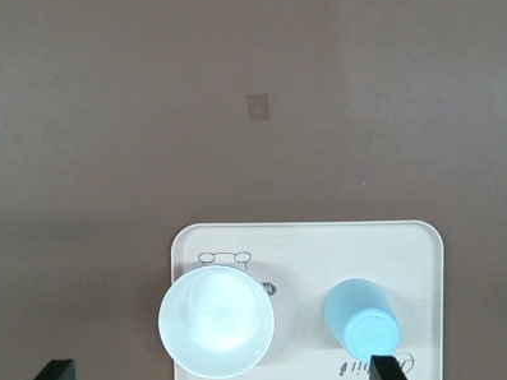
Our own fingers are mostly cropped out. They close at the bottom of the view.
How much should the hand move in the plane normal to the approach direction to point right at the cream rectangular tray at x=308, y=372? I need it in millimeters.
Move 69mm right and 195mm down.

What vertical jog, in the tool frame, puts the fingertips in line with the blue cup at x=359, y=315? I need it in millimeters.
Move 97mm down.

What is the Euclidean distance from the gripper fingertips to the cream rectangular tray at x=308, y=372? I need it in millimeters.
About 441mm.

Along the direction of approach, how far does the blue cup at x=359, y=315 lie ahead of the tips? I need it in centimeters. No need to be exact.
31cm.

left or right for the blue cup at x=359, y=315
Going by the photo, right.

